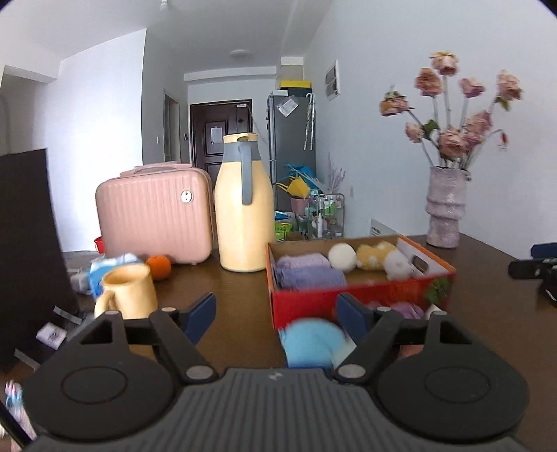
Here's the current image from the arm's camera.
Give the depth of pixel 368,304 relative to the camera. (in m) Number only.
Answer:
0.371
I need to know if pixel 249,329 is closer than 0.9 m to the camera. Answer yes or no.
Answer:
Yes.
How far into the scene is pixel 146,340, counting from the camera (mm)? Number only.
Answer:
87
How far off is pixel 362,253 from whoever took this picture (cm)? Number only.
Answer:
55.0
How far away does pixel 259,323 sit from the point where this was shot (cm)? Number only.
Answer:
39.7
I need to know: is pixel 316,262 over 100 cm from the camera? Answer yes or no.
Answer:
No.
